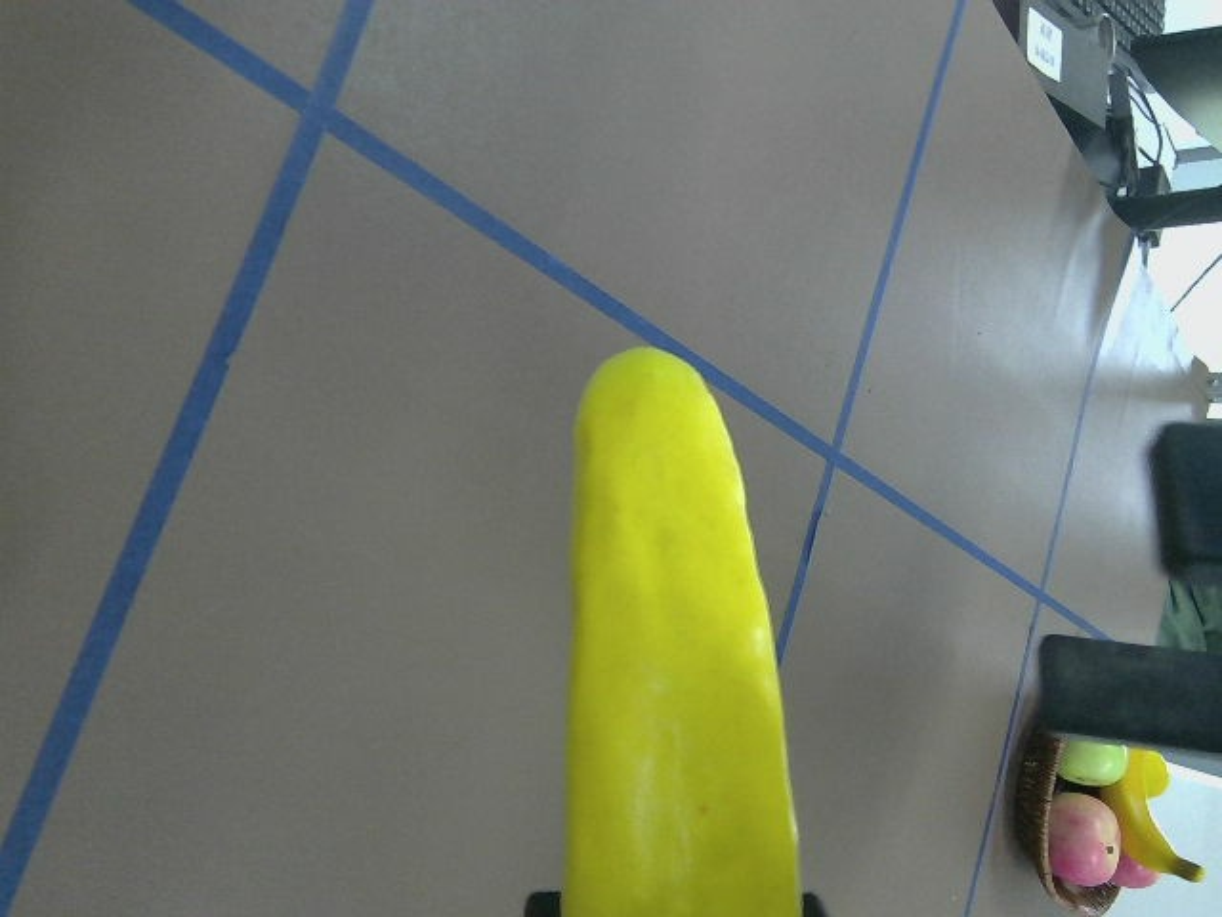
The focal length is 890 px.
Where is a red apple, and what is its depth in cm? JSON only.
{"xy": [1083, 830], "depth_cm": 83.7}
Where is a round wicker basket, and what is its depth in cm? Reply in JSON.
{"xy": [1041, 749], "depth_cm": 85.3}
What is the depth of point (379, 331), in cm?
36.9
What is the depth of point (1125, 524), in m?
1.015
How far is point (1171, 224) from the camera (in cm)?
101.0
